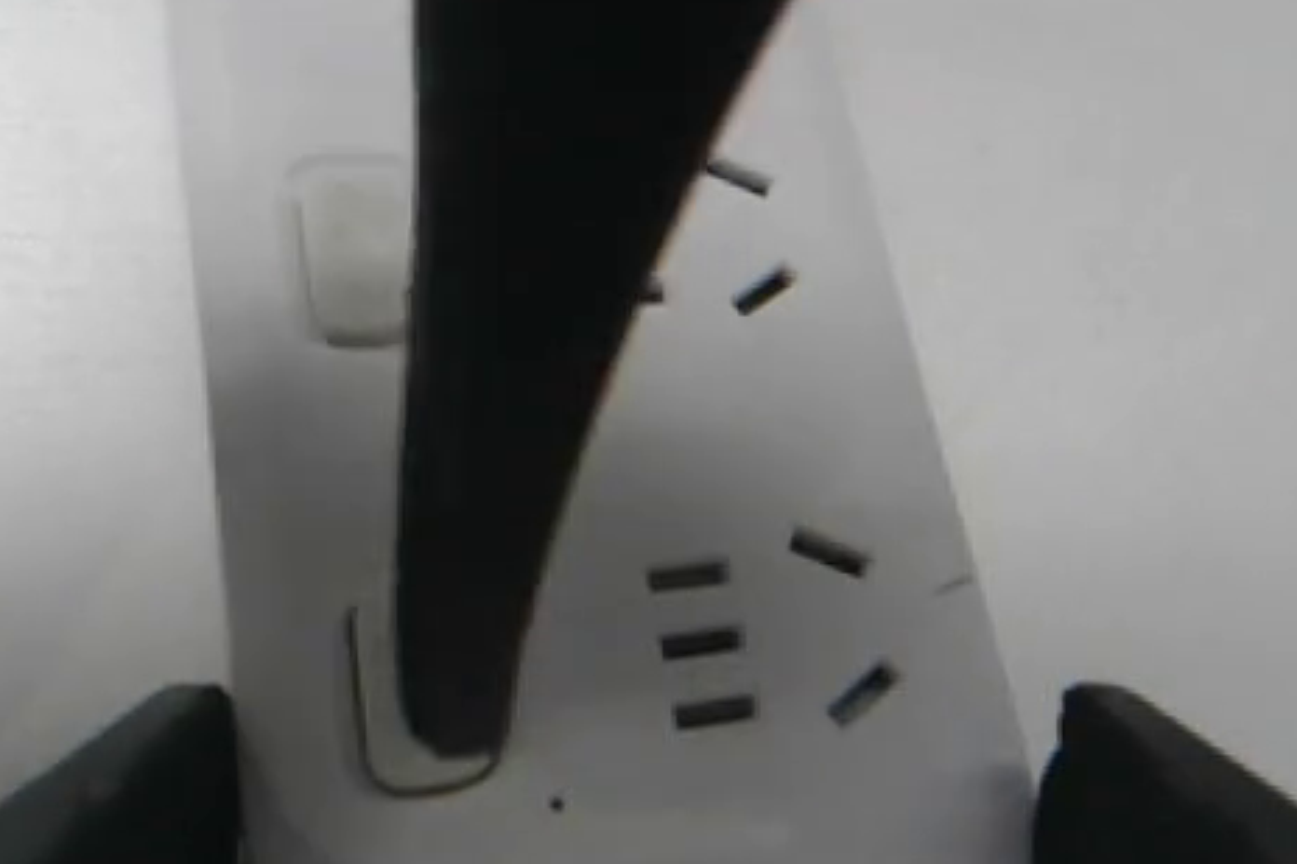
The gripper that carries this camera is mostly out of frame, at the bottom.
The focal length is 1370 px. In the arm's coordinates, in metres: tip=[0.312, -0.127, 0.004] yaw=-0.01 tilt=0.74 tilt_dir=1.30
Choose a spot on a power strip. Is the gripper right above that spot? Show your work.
Power strip: at (669, 848)
Going straight down, the gripper lands at: (654, 844)
Error right in the image ≈ 0.000 m
Error up in the image ≈ -0.001 m
Image right, in the arm's axes = (cos(yaw), sin(yaw)) = (cos(-0.01), sin(-0.01)) = (1.000, -0.010)
Image up, in the arm's axes = (-sin(yaw), cos(yaw)) = (0.010, 1.000)
Move = error right × image right + error up × image up = 0.000 × (1.000, -0.010) + (-0.001) × (0.010, 1.000) = (0.000, -0.001) m
New position = tip + move = (0.312, -0.127) + (0.000, -0.001) = (0.312, -0.128) m
Length of the move = √(0.000² + (-0.001)²) = 0.001 m
Lined up (within 0.02 m)? 0.001 < 0.02, so yes
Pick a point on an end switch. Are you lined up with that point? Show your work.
End switch: at (375, 750)
Going straight down, the gripper lands at: (654, 844)
Error right in the image ≈ -0.024 m
Error up in the image ≈ 0.006 m
Image right, in the arm's axes = (cos(yaw), sin(yaw)) = (cos(-0.01), sin(-0.01)) = (1.000, -0.010)
Image up, in the arm's axes = (-sin(yaw), cos(yaw)) = (0.010, 1.000)
Move = error right × image right + error up × image up = -0.024 × (1.000, -0.010) + 0.006 × (0.010, 1.000) = (-0.024, 0.006) m
New position = tip + move = (0.312, -0.127) + (-0.024, 0.006) = (0.288, -0.121) m
Length of the move = √((-0.024)² + 0.006²) = 0.025 m
Lined up (within 0.02 m)? 0.025 ≥ 0.02, so no
